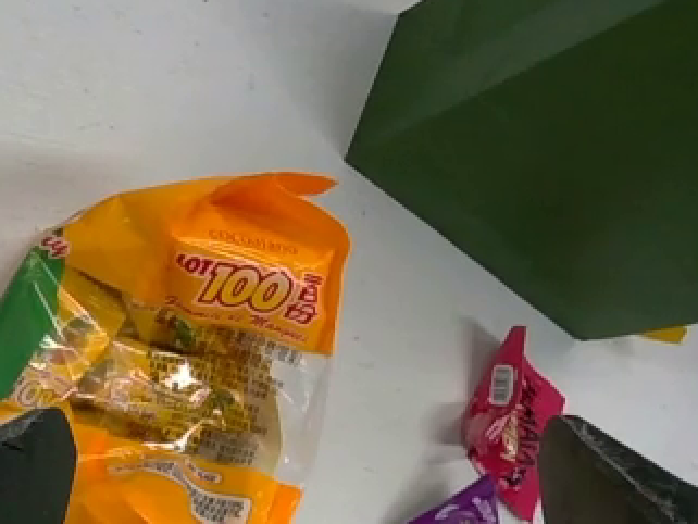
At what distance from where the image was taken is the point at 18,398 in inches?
9.90

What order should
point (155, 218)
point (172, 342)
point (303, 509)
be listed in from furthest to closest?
1. point (303, 509)
2. point (172, 342)
3. point (155, 218)

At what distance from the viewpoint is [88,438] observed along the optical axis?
10.00 inches

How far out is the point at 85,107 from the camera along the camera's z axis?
375mm

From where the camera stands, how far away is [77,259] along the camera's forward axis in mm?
263

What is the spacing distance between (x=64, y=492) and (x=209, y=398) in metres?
0.145

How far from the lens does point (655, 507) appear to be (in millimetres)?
96

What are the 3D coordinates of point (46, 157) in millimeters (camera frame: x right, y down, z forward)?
(-126, -43, 358)

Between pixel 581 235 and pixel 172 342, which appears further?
pixel 581 235

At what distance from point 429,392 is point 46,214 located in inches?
8.78

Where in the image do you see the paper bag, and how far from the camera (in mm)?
(696, 92), 341 mm

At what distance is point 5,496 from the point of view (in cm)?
11.8

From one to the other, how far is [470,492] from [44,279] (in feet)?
0.849

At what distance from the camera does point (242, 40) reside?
1.433 ft

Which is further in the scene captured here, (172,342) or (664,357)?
(664,357)

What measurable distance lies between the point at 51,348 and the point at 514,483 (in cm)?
30.5

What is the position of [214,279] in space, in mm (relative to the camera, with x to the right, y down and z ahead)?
(-42, 6, 267)

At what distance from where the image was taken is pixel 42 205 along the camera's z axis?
353 mm

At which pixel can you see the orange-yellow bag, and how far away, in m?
[177, 396], 0.282 m
